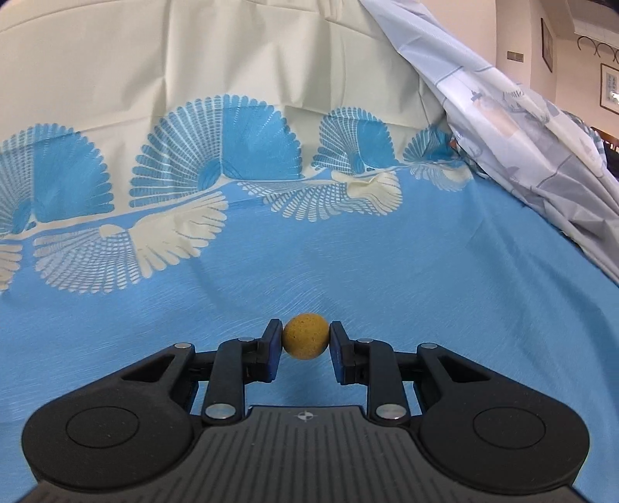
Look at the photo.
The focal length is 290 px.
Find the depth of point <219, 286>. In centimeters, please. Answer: 22.7
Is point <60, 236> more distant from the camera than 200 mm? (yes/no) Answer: yes
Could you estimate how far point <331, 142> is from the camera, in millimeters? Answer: 476
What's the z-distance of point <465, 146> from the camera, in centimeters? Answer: 63.9
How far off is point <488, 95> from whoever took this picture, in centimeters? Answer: 46.4
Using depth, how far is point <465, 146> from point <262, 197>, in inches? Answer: 23.2
